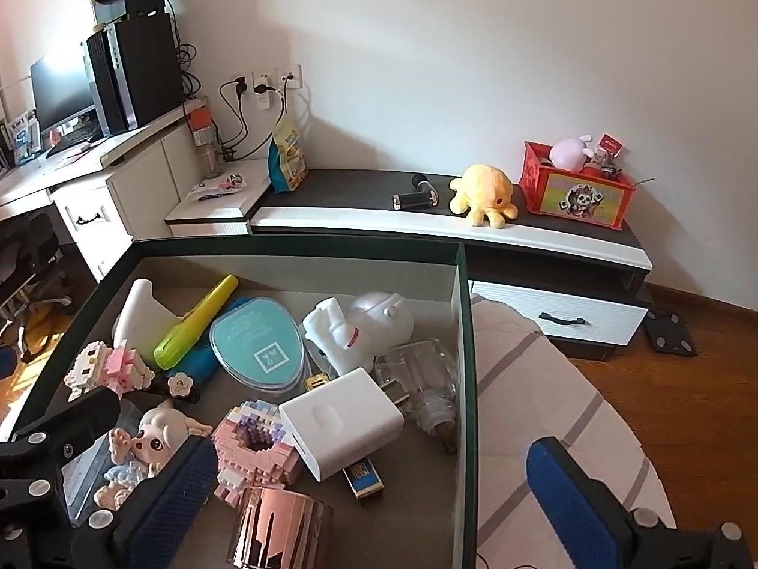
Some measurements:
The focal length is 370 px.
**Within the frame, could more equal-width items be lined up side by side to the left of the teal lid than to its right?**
no

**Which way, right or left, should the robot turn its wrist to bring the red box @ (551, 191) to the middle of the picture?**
right

